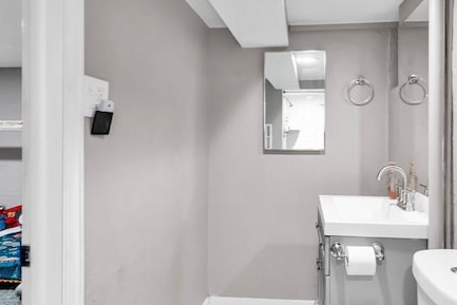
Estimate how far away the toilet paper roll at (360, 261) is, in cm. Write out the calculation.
Endpoints: (345, 261), (376, 261)
True size ≈ 14.1 cm
Size in pixels = 376 - 345 = 31 px
Focal length ≈ 310 px
Distance = focal length * true size / size in pixels = 310 * 14.1 / 31 = 141.0 cm
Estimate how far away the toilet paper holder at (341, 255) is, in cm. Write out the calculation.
Endpoints: (330, 249), (384, 253)
True size ≈ 25.3 cm
Size in pixels = sqrt((384 - 330)^2 + (253 - 249)^2) = 54 px
Distance = focal length * true size / size in pixels = 310 * 25.3 / 54 = 145.2 cm
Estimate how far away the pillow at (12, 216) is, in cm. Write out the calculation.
Endpoints: (13, 206), (13, 227)
True size ≈ 22.0 cm
Size in pixels = 227 - 206 = 21 px
Distance = focal length * true size / size in pixels = 310 * 22.0 / 21 = 324.8 cm
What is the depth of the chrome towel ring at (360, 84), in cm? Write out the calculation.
Endpoints: (360, 75), (360, 106)
True size ≈ 23.5 cm
Size in pixels = 106 - 75 = 31 px
Distance = focal length * true size / size in pixels = 310 * 23.5 / 31 = 235.0 cm
